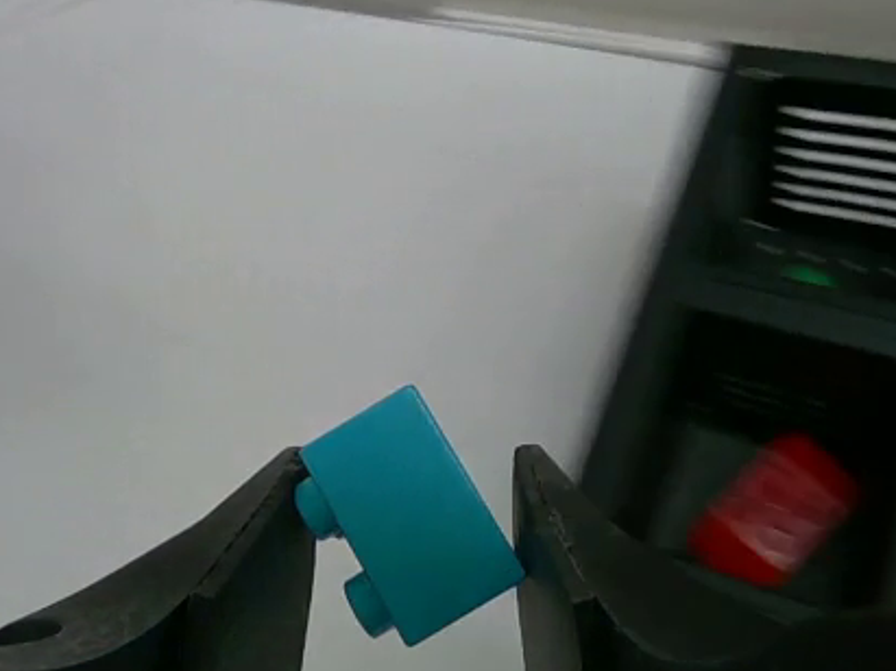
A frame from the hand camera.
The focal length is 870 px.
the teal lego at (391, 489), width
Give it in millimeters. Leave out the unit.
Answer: 19
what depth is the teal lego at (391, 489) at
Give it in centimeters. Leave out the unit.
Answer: 12.4
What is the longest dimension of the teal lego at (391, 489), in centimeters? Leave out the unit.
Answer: 3.2
